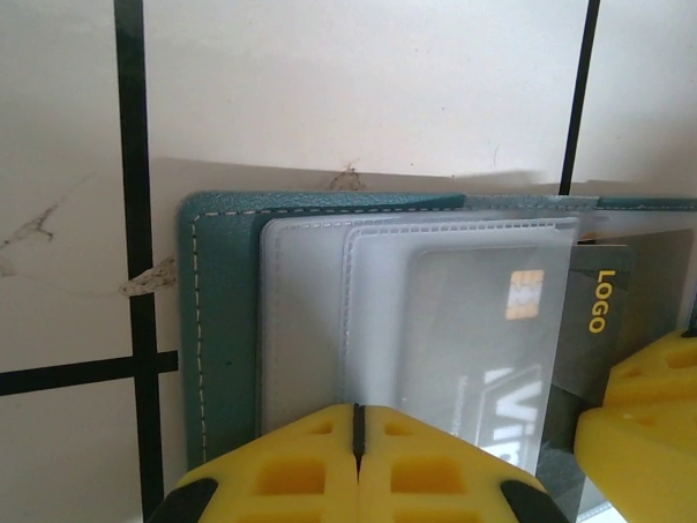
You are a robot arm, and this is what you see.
* **depth to the card holder at (222, 329):** 0.079 m.
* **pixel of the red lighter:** No red lighter visible.
* **estimated depth of point (547, 425):** 0.111 m.
